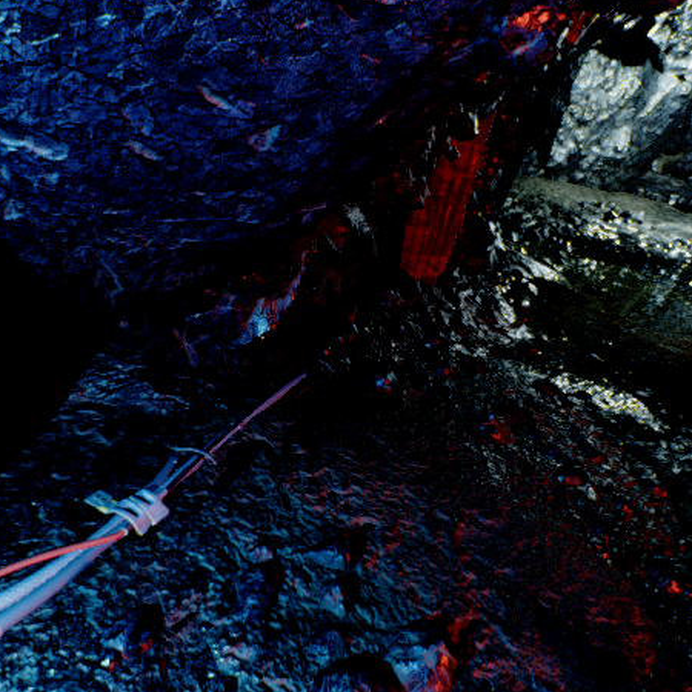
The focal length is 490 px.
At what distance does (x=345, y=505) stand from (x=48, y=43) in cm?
246

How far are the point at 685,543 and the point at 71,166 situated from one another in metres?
3.83

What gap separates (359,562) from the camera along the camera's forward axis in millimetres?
2519

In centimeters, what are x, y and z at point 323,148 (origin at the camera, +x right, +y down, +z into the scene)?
(-8, -64, 160)

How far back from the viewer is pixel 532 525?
297cm

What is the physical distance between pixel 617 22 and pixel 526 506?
135 inches

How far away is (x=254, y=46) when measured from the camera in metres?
1.18

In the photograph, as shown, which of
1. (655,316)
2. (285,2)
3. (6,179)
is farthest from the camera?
(655,316)

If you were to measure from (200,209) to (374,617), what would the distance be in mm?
1978

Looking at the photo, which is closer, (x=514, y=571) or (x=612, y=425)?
(x=514, y=571)

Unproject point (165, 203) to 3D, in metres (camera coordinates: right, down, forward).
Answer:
(-0.72, -0.56, 1.92)

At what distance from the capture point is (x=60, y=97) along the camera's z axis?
1288mm

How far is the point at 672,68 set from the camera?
28.8 feet

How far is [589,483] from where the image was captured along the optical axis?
342cm

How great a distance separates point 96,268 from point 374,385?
215cm

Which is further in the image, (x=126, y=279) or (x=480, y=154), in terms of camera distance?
(x=480, y=154)

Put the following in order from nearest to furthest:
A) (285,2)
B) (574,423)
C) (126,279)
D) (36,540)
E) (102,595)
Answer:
(285,2)
(102,595)
(36,540)
(126,279)
(574,423)

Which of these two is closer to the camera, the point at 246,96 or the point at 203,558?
the point at 246,96

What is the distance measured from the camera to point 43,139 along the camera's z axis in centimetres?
147

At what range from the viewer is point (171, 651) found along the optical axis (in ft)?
6.52

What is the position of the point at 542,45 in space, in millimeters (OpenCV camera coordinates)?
(472, -730, 1222)

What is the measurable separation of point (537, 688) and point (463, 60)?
8.06ft

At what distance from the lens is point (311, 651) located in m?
2.09
